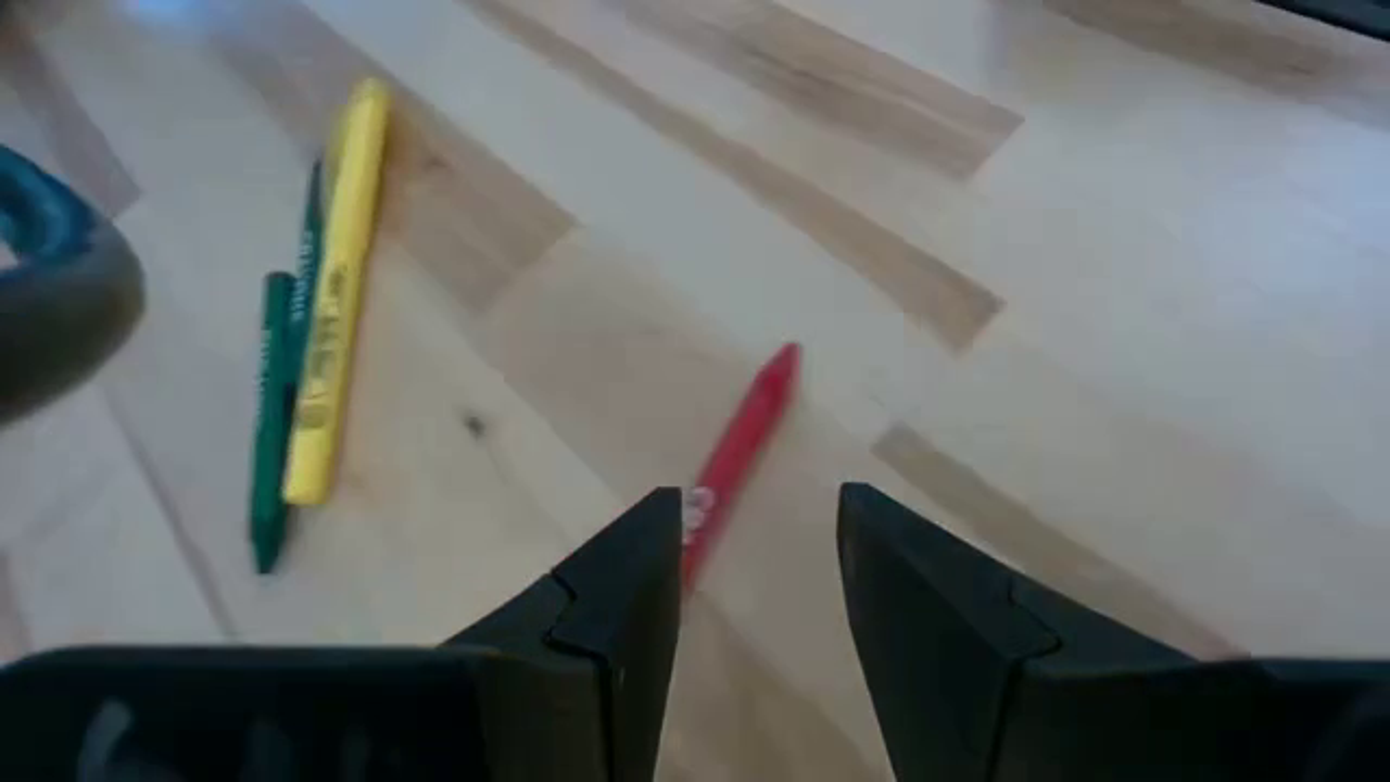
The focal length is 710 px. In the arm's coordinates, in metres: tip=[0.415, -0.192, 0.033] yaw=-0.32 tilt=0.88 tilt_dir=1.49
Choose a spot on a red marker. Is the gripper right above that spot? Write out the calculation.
Red marker: pixel (730, 452)
Where the gripper would land: (800, 574)
Gap right in the image ≈ -0.012 m
Gap up in the image ≈ 0.026 m
Image right, in the arm's axes = (cos(yaw), sin(yaw)) = (cos(-0.32), sin(-0.32)) = (0.949, -0.315)
Image up, in the arm's axes = (-sin(yaw), cos(yaw)) = (0.315, 0.949)
Move = gap right · image right + gap up · image up = -0.012 · (0.949, -0.315) + 0.026 · (0.315, 0.949) = (-0.003, 0.028) m
New position = tip + move = (0.415, -0.192) + (-0.003, 0.028) = (0.412, -0.164) m
Distance to move = √((-0.003)² + 0.028²) = 0.028 m
Lined up (within 0.02 m)? 0.028 ≥ 0.02, so no
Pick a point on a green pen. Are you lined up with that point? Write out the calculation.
Green pen: pixel (274, 413)
Where the gripper would land: (800, 574)
Gap right in the image ≈ -0.132 m
Gap up in the image ≈ 0.048 m
Image right, in the arm's axes = (cos(yaw), sin(yaw)) = (cos(-0.32), sin(-0.32)) = (0.949, -0.315)
Image up, in the arm's axes = (-sin(yaw), cos(yaw)) = (0.315, 0.949)
Move = gap right · image right + gap up · image up = -0.132 · (0.949, -0.315) + 0.048 · (0.315, 0.949) = (-0.110, 0.087) m
New position = tip + move = (0.415, -0.192) + (-0.110, 0.087) = (0.305, -0.105) m
Distance to move = √((-0.110)² + 0.087²) = 0.140 m
Lined up (within 0.02 m)? 0.140 ≥ 0.02, so no
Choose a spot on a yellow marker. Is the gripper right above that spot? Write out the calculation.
Yellow marker: pixel (337, 316)
Where the gripper would land: (800, 574)
Gap right in the image ≈ -0.117 m
Gap up in the image ≈ 0.074 m
Image right, in the arm's axes = (cos(yaw), sin(yaw)) = (cos(-0.32), sin(-0.32)) = (0.949, -0.315)
Image up, in the arm's axes = (-sin(yaw), cos(yaw)) = (0.315, 0.949)
Move = gap right · image right + gap up · image up = -0.117 · (0.949, -0.315) + 0.074 · (0.315, 0.949) = (-0.088, 0.107) m
New position = tip + move = (0.415, -0.192) + (-0.088, 0.107) = (0.327, -0.085) m
Distance to move = √((-0.088)² + 0.107²) = 0.139 m
Lined up (within 0.02 m)? 0.139 ≥ 0.02, so no
